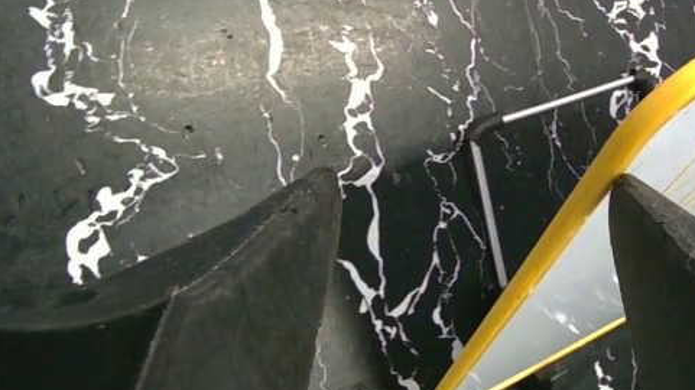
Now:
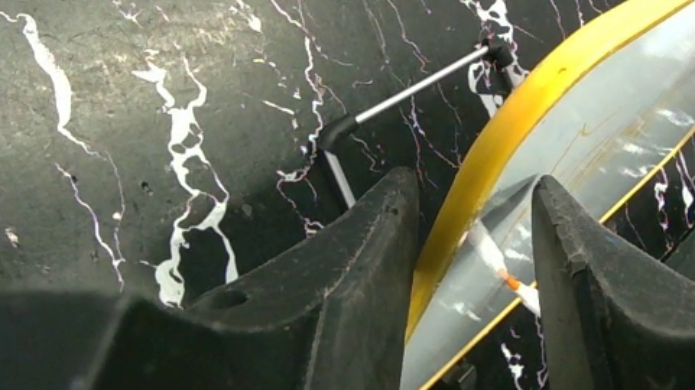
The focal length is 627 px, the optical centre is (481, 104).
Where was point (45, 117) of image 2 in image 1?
[260, 65]
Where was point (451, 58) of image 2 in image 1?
[598, 81]
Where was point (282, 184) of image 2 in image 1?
[429, 162]
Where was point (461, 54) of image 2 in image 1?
[608, 79]
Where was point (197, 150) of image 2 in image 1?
[366, 117]
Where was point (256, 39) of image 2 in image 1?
[431, 32]
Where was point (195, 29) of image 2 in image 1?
[384, 15]
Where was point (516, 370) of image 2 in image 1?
out of view
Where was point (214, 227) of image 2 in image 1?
[367, 186]
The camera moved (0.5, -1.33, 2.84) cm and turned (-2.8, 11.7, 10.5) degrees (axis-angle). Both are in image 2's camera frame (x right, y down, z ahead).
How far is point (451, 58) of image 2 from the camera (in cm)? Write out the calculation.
Match in image 1: (598, 81)
Lens distortion: small
With the camera's turn undone = (598, 81) rotated by (2.8, -11.7, -10.5) degrees = (461, 42)
Parallax in y = 42 - 58 = -16 px
Pixels from centre = 42 - 104 = -62 px
Depth = (focal length * move down - pixels from centre * move ahead) / parallax = (627 * (-1.33) - (-62) * 2.84) / (-16) = (-833.91 - (-176.08)) / (-16) = -657.83 / (-16) = 41.1 cm
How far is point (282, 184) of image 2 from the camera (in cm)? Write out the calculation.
Match in image 1: (429, 162)
Lens distortion: small
With the camera's turn undone = (429, 162) rotated by (2.8, -11.7, -10.5) degrees = (306, 154)
Parallax in y = 154 - 184 = -30 px
Pixels from centre = 154 - 104 = 50 px
Depth = (focal length * move down - pixels from centre * move ahead) / parallax = (627 * (-1.33) - 50 * 2.84) / (-30) = (-833.91 - 142) / (-30) = -975.91 / (-30) = 32.5 cm
